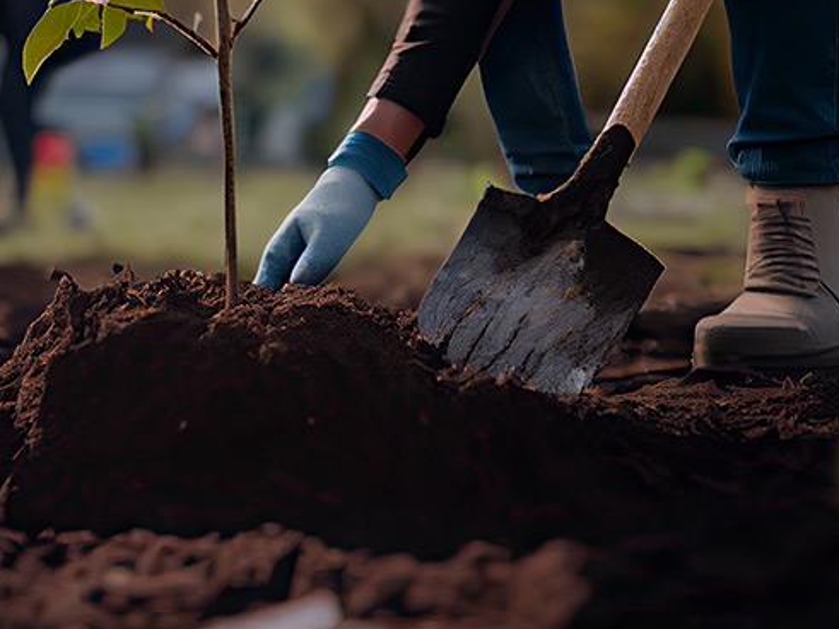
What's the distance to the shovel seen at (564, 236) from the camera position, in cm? Around 126.9 centimeters.
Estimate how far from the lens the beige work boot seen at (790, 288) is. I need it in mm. Around 1412 millimeters.
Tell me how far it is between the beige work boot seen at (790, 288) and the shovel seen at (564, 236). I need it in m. Around 0.350 meters.
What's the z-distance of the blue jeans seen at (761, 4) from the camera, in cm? Around 145.5 centimeters.
